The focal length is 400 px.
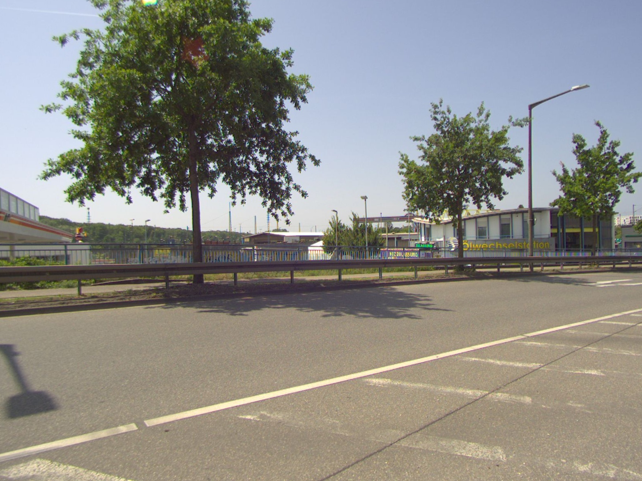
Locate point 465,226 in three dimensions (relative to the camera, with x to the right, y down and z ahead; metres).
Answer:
(15.95, -1.49, 45.58)

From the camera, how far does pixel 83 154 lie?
32.6 ft

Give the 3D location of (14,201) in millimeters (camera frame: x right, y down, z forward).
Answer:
(-15884, -1939, 20161)

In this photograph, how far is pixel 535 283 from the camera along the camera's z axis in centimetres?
1528

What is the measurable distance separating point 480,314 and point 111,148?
9.31 metres

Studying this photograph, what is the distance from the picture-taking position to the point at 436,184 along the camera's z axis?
65.4 feet

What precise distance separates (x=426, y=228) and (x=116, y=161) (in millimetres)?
44971

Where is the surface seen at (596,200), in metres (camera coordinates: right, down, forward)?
(16.50, -2.33, 25.22)

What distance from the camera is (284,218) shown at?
13.5 m

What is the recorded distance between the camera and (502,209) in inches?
1739

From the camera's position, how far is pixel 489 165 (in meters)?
17.5

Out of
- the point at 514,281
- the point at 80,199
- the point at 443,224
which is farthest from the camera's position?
the point at 443,224

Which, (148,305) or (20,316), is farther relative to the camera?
(148,305)

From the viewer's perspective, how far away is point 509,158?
18353 mm

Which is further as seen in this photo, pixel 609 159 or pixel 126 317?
pixel 609 159

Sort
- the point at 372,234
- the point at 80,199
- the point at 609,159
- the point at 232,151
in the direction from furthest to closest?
the point at 372,234
the point at 609,159
the point at 232,151
the point at 80,199

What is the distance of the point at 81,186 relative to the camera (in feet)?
34.8

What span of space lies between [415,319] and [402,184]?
10.8 metres

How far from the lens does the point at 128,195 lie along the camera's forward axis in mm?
12758

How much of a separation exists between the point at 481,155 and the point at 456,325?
12088mm

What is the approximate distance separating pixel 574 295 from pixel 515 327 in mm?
5907

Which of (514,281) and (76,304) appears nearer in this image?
(76,304)

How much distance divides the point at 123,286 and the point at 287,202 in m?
5.74
